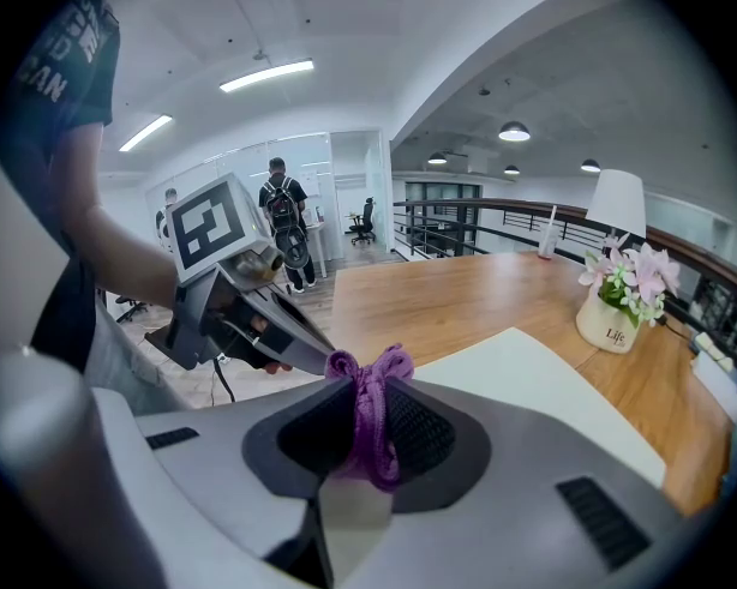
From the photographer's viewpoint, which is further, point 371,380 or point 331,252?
point 331,252

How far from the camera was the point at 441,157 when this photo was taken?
13.415ft

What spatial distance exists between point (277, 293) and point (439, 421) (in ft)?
0.568

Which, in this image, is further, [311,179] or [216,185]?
[311,179]

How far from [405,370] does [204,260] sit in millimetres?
157

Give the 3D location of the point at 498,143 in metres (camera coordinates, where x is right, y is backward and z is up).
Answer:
(3.530, -3.384, 4.116)

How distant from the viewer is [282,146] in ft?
8.259

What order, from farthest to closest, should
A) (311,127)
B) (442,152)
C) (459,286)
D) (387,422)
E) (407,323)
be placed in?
(442,152), (311,127), (459,286), (407,323), (387,422)

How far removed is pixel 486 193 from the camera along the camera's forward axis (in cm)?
468.2

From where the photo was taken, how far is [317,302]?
2.127 metres

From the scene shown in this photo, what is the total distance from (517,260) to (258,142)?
13.250ft

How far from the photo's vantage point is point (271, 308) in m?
0.135

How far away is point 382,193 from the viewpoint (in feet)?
10.722

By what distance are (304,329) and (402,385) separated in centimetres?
10.1

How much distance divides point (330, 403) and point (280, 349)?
77 millimetres

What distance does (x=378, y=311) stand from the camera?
373 mm

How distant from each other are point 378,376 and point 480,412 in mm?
64

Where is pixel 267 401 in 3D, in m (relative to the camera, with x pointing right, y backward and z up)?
(-0.046, -0.070, -0.049)

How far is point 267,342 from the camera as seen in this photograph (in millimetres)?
130

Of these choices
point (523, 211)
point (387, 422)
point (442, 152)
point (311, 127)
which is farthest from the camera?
point (442, 152)

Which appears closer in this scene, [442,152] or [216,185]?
[216,185]

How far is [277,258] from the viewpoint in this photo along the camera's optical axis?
0.564 ft

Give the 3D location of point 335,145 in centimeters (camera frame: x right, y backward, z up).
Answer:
(-70.4, -314.7, 313.0)
